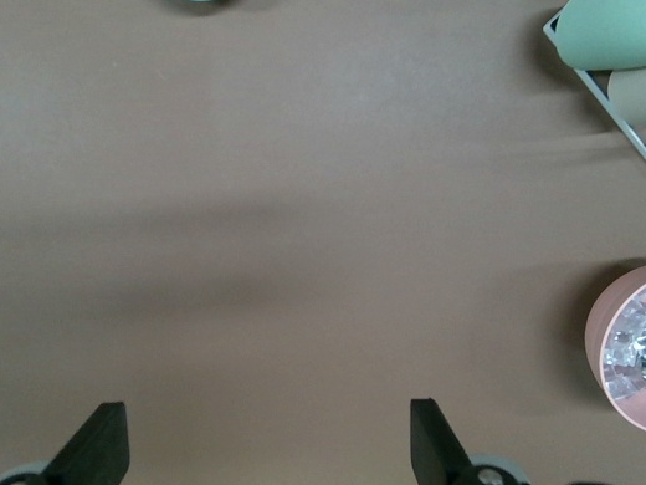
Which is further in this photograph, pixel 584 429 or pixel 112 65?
pixel 584 429

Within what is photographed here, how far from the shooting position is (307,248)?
58.7 cm

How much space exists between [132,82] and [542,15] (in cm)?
46.8

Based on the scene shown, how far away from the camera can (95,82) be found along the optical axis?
1.770 feet

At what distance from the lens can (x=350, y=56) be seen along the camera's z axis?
1.770 ft

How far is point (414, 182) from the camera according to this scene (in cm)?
57.1

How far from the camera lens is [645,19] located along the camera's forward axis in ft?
1.31

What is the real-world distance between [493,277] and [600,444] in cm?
27.7

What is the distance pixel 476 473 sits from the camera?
11.0cm

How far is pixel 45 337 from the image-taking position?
23.86 inches

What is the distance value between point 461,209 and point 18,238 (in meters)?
0.54

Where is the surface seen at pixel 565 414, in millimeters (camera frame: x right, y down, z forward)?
(315, 224, 640)

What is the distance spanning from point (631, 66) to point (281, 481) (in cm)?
63.1

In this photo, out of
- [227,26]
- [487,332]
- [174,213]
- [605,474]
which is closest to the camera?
[227,26]

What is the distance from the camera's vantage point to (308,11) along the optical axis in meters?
0.53

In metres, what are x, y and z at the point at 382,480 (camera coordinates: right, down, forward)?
(0.079, 0.322, 0.659)

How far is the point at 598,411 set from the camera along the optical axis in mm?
639

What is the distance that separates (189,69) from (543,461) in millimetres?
673

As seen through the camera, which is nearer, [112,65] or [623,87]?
[623,87]

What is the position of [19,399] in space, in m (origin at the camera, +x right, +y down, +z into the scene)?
(-0.407, 0.211, 0.626)

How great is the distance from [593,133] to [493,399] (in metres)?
0.35

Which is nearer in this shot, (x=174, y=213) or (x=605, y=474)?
(x=174, y=213)

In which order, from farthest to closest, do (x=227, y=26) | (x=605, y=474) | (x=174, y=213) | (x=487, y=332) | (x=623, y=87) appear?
(x=605, y=474), (x=487, y=332), (x=174, y=213), (x=227, y=26), (x=623, y=87)
